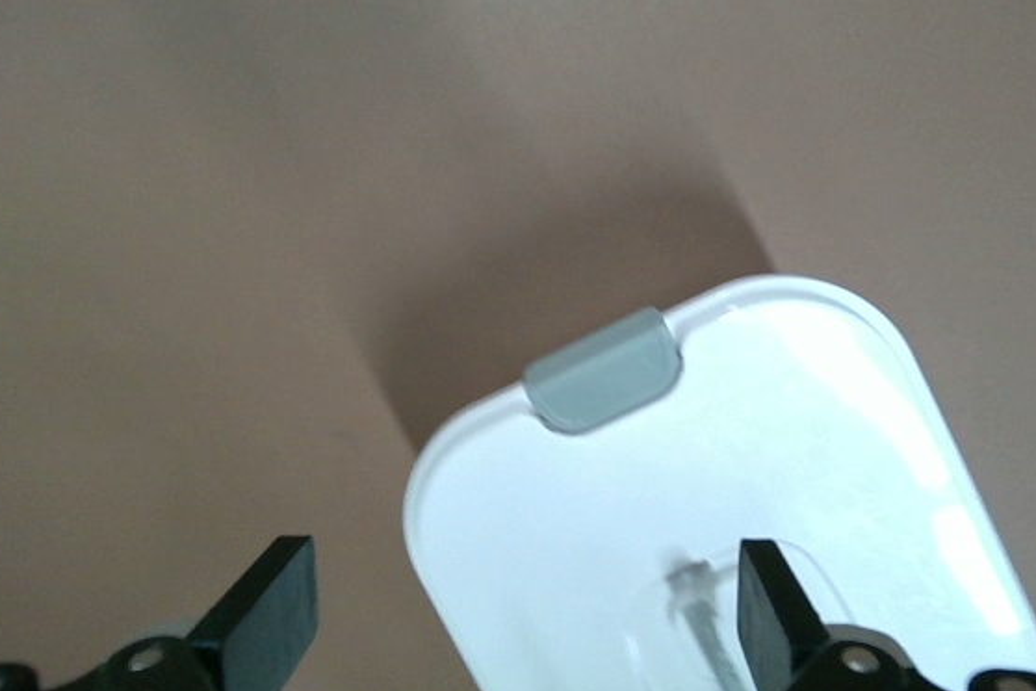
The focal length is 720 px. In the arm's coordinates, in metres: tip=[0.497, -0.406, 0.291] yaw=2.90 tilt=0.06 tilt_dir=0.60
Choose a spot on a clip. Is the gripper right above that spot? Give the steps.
Clip: pixel (604, 372)
Going straight down, the gripper lands at: (561, 409)
Error right in the picture ≈ 0.019 m
Error up in the picture ≈ 0.016 m
Picture right, in the arm's axes = (cos(yaw), sin(yaw)) = (cos(2.90), sin(2.90)) = (-0.971, 0.239)
Picture up, in the arm's axes = (-sin(yaw), cos(yaw)) = (-0.239, -0.971)
Move = error right × picture right + error up × picture up = 0.019 × (-0.971, 0.239) + 0.016 × (-0.239, -0.971) = (-0.022, -0.011) m
Goal = tip + move = (0.497, -0.406) + (-0.022, -0.011) = (0.475, -0.417) m
Distance to move = √((-0.022)² + (-0.011)²) = 0.025 m
Lined up (within 0.02 m)? 0.025 ≥ 0.02, so no
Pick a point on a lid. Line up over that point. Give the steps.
Lid: pixel (808, 409)
Going straight down, the gripper lands at: (561, 409)
Error right in the picture ≈ 0.104 m
Error up in the picture ≈ -0.002 m
Picture right, in the arm's axes = (cos(yaw), sin(yaw)) = (cos(2.90), sin(2.90)) = (-0.971, 0.239)
Picture up, in the arm's axes = (-sin(yaw), cos(yaw)) = (-0.239, -0.971)
Move = error right × picture right + error up × picture up = 0.104 × (-0.971, 0.239) + (-0.002) × (-0.239, -0.971) = (-0.101, 0.027) m
Goal = tip + move = (0.497, -0.406) + (-0.101, 0.027) = (0.396, -0.379) m
Distance to move = √((-0.101)² + 0.027²) = 0.105 m
Already lined up (within 0.02 m)? 0.105 ≥ 0.02, so no
